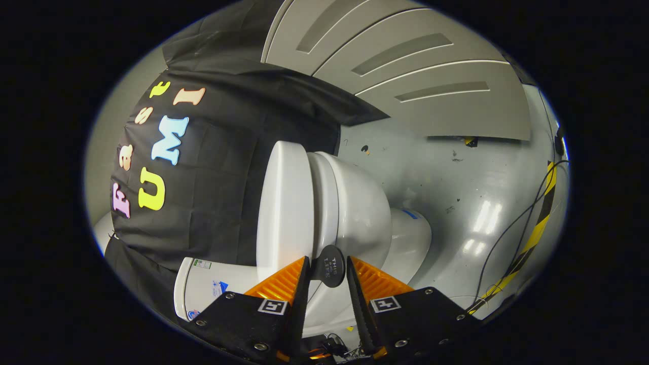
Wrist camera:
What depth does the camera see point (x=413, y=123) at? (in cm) Estimated at 38.2 cm.
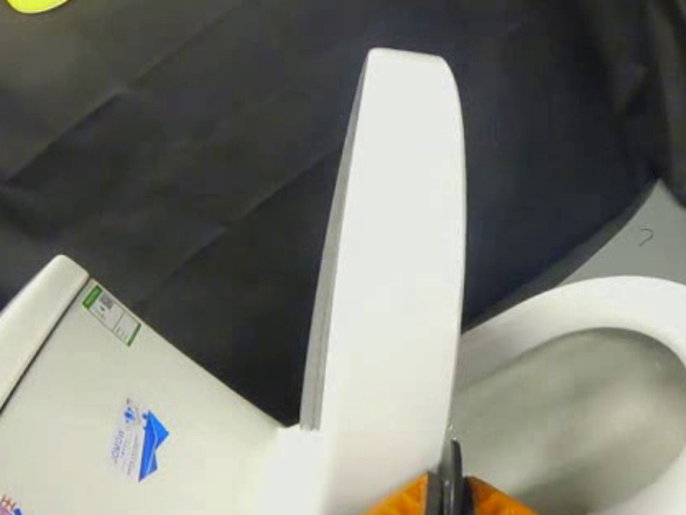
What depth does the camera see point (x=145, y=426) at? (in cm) Estimated at 41.6 cm.
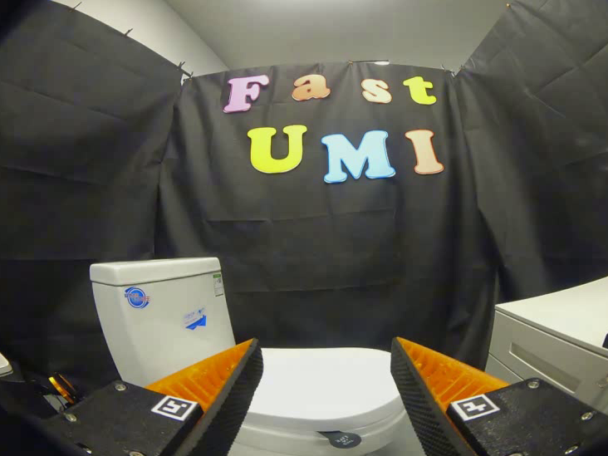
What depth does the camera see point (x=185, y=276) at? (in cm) Estimated at 55.9 cm.
